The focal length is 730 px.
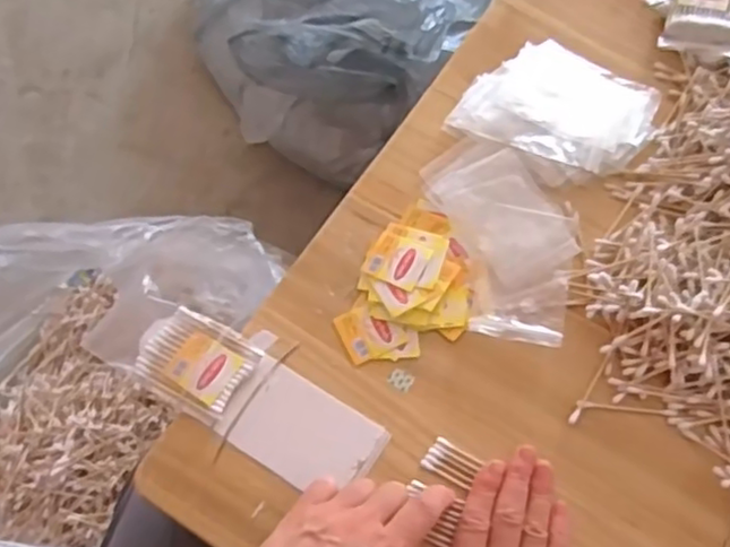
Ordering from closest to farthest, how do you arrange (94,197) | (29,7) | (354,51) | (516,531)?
(516,531), (354,51), (94,197), (29,7)

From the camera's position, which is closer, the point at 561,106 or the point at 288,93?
the point at 561,106

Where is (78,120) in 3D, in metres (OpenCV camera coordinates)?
(-0.461, -0.247, 1.204)

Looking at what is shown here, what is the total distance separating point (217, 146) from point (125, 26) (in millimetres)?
294

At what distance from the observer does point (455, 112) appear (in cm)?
57.5

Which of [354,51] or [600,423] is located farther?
[354,51]

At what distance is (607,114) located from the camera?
0.563 m

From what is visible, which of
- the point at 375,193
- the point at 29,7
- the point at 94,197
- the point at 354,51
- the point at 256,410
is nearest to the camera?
the point at 256,410

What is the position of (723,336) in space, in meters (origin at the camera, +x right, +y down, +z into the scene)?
(0.239, 0.042, 0.478)

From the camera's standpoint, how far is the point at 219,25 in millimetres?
1172

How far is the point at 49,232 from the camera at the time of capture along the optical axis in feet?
2.869

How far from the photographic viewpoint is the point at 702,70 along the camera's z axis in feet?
1.912

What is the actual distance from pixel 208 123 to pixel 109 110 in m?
0.173

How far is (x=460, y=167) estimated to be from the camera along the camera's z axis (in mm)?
560

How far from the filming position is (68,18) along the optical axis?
1.305 meters

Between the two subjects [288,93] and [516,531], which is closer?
[516,531]

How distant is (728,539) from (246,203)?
0.852 m

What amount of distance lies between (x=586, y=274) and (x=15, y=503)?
0.700 meters

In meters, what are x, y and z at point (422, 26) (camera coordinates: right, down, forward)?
(0.077, -0.330, 0.977)

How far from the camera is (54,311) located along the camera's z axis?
1012 millimetres

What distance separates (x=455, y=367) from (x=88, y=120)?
36.05 inches

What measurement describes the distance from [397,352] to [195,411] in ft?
0.464

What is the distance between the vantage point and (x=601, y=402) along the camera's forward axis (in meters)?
0.499
